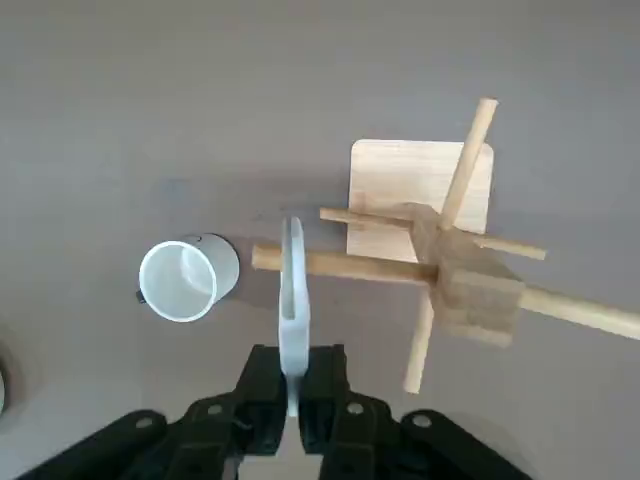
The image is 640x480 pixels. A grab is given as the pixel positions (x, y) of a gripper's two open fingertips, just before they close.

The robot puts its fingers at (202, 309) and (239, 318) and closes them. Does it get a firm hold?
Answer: No

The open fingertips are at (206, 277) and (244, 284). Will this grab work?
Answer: Yes

